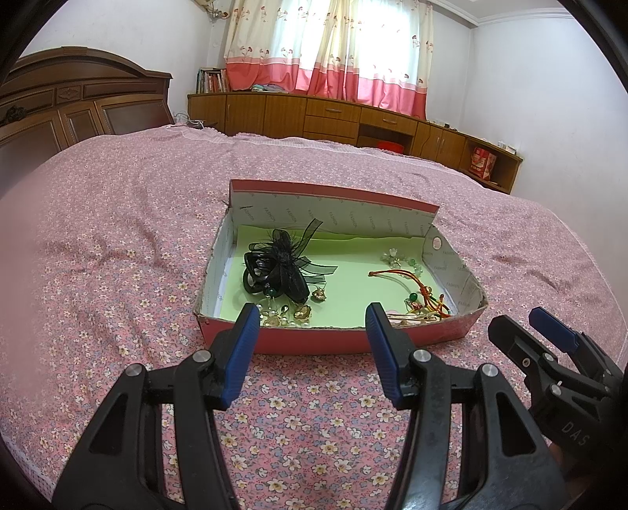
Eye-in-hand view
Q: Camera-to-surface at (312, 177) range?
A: 52.9 centimetres, roughly.
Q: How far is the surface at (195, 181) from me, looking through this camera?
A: I'd say 45.7 centimetres.
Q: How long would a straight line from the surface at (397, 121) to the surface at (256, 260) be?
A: roughly 271.0 centimetres
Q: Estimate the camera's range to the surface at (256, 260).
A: That's 23.3 centimetres.
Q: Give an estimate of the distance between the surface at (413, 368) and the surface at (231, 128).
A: About 269.6 centimetres, straight-line.
